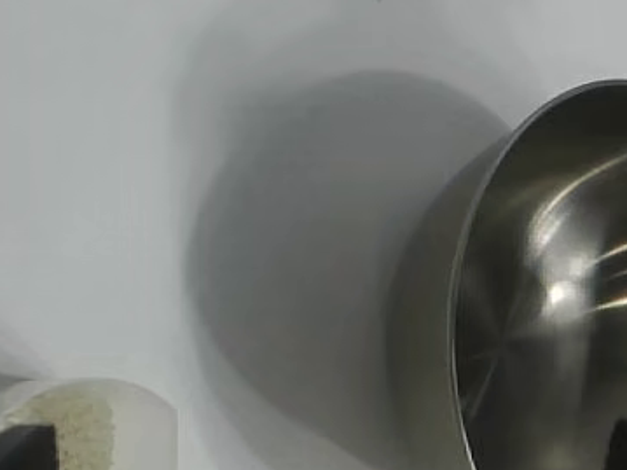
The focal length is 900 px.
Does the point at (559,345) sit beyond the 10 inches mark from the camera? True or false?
true
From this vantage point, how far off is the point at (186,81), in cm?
39.1 centimetres
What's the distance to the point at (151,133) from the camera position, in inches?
15.0 inches
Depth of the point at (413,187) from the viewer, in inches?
17.4 inches
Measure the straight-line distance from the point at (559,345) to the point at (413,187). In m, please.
0.104 metres
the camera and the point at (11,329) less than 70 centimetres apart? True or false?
true
